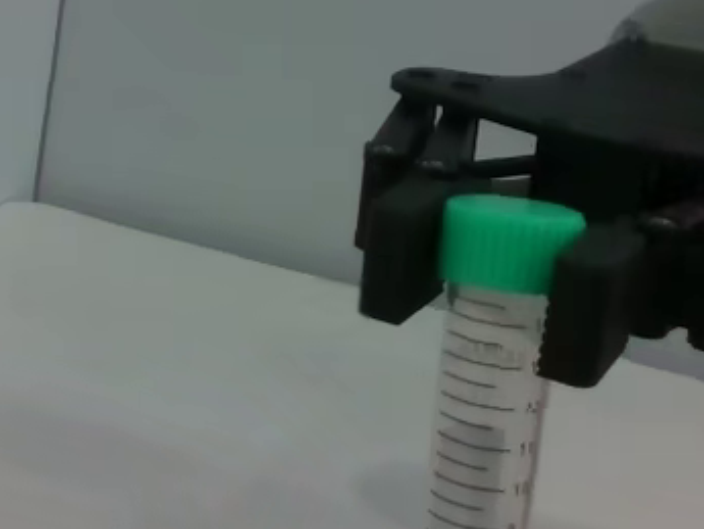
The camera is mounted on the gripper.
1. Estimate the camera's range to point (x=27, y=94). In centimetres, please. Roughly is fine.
about 82 centimetres
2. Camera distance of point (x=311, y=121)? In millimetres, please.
about 829 millimetres
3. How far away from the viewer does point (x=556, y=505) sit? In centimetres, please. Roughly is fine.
about 64 centimetres
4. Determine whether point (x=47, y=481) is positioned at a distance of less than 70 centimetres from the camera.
yes
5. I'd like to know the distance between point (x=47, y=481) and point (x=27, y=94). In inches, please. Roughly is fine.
about 14 inches
